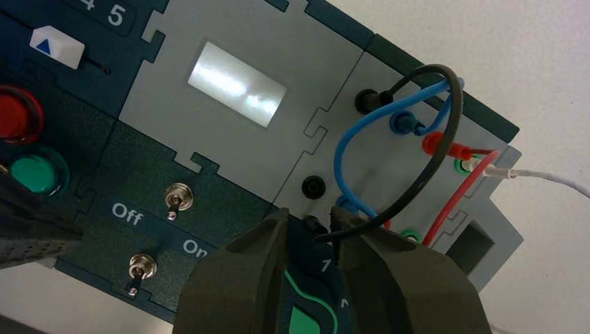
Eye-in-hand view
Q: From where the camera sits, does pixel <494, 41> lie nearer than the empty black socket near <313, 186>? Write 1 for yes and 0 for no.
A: 0
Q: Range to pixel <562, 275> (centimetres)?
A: about 28.7 cm
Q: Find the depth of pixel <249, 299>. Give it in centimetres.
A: about 6.9 cm
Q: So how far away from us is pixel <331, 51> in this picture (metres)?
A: about 0.156 m
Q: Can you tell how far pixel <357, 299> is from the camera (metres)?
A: about 0.108 m
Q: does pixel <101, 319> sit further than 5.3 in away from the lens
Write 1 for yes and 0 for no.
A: 1
